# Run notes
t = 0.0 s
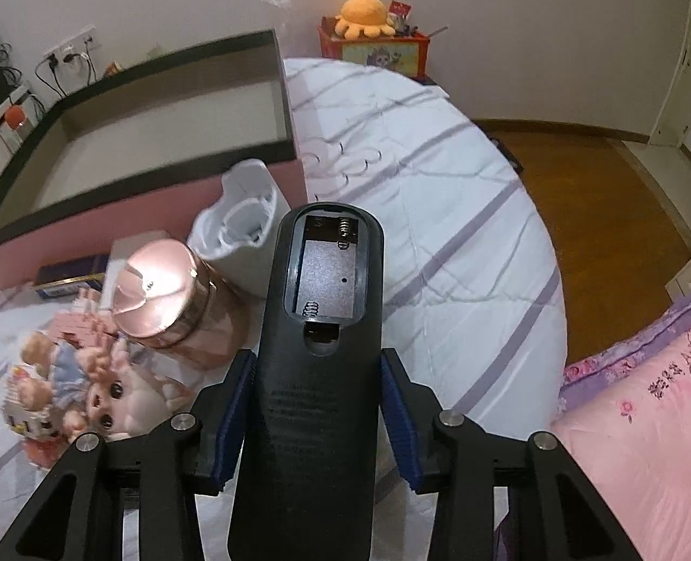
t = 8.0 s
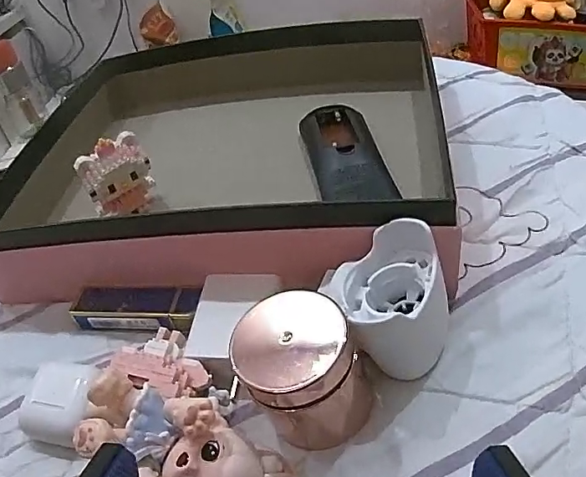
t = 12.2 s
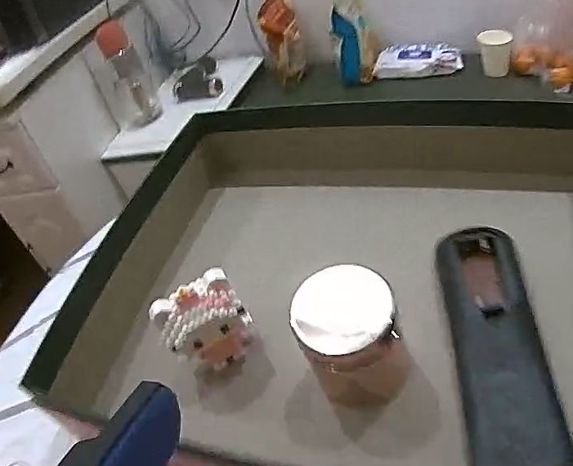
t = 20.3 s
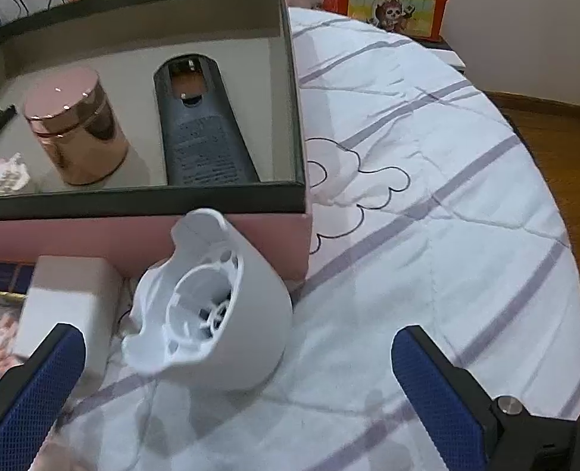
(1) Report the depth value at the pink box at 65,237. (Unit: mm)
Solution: The pink box at 65,237 has a depth from the camera of 129 millimetres.
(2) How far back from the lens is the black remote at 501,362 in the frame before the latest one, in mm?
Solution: The distance from the camera to the black remote at 501,362 in the frame before the latest one is 207 millimetres.
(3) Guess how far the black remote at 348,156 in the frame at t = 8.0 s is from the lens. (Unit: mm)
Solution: The distance from the camera to the black remote at 348,156 in the frame at t = 8.0 s is 312 millimetres.
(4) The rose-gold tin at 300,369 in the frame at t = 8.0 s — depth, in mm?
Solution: The z-distance from the camera to the rose-gold tin at 300,369 in the frame at t = 8.0 s is 171 millimetres.
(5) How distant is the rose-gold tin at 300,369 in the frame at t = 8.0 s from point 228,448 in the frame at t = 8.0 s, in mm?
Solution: The distance of point 228,448 in the frame at t = 8.0 s from the rose-gold tin at 300,369 in the frame at t = 8.0 s is about 40 millimetres.
